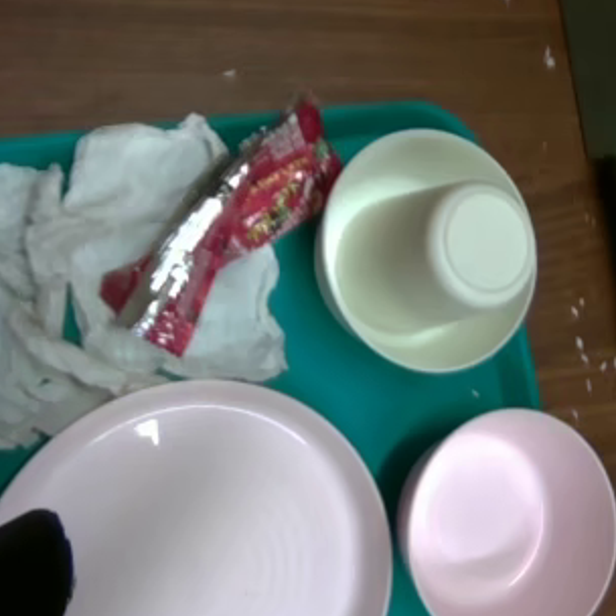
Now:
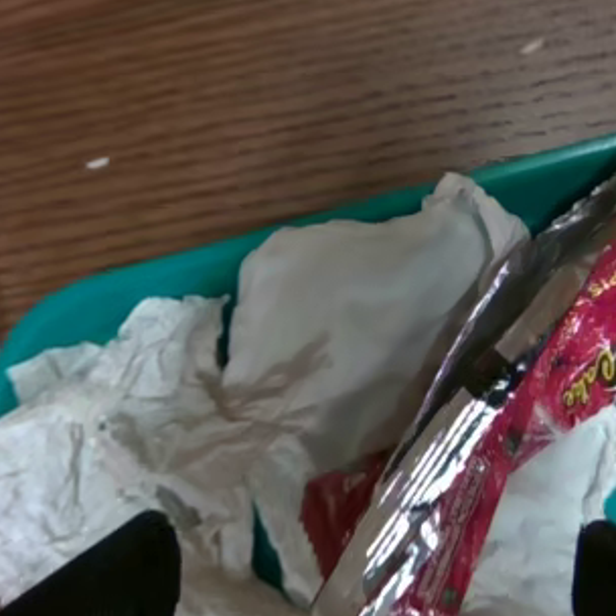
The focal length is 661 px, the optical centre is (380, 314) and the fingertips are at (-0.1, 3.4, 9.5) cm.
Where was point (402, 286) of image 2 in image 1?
[167, 167]
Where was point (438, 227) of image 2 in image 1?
[186, 139]
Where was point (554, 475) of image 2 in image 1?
[243, 279]
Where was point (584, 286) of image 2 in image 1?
[256, 174]
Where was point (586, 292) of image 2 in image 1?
[257, 178]
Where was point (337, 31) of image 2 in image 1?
[128, 45]
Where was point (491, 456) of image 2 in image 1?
[212, 251]
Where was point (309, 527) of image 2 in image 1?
[105, 298]
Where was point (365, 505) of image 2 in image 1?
[144, 271]
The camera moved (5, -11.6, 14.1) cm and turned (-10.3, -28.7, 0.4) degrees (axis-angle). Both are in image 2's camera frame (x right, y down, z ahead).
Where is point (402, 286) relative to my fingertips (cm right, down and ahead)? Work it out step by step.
In image 1: (167, 167)
Lens distortion: small
Corrected for the turn = (167, 167) rotated by (10.3, 28.7, -0.4) degrees = (504, 41)
Shift in y = 41 - 286 = -245 px
Pixels from centre = 41 - 314 = -273 px
Depth = (focal length * move down - pixels from centre * move ahead) / shift = (661 * (-11.6) - (-273) * 14.1) / (-245) = (-7667.6 - (-3849.3)) / (-245) = -3818.3 / (-245) = 15.6 cm
Right of the camera = (x - centre x) * depth / focal length = (402 - 380) * 15.6 / 661 = 0.5 cm
Down from the camera = (y - centre y) * depth / focal length = (286 - 314) * 15.6 / 661 = -0.7 cm
Offset = (right, down, depth) - fingertips = (0.5, -0.7, 15.6) - (-0.1, 3.4, 9.5) = (0.6, -4.1, 6.1) cm
Between the fingers? no
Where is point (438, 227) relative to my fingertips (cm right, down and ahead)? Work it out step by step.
In image 1: (186, 139)
Lens distortion: small
Corrected for the turn = (186, 139) rotated by (10.3, 28.7, -0.4) degrees = (522, 7)
Shift in y = 7 - 227 = -220 px
Pixels from centre = 7 - 314 = -307 px
Depth = (focal length * move down - pixels from centre * move ahead) / shift = (661 * (-11.6) - (-307) * 14.1) / (-220) = (-7667.6 - (-4328.7)) / (-220) = -3338.9 / (-220) = 15.2 cm
Right of the camera = (x - centre x) * depth / focal length = (438 - 380) * 15.2 / 661 = 1.3 cm
Down from the camera = (y - centre y) * depth / focal length = (227 - 314) * 15.2 / 661 = -2.0 cm
Offset = (right, down, depth) - fingertips = (1.3, -2.0, 15.2) - (-0.1, 3.4, 9.5) = (1.4, -5.4, 5.7) cm
Between the fingers? no
